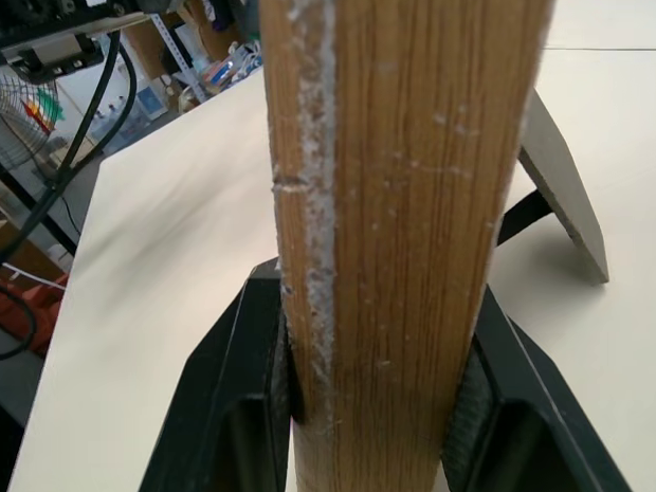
the spot at (407, 382) depth:
6.2 cm
depth of the grey back stand:
11.3 cm
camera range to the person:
Person not visible
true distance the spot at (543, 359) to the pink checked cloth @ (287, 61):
Not in the image
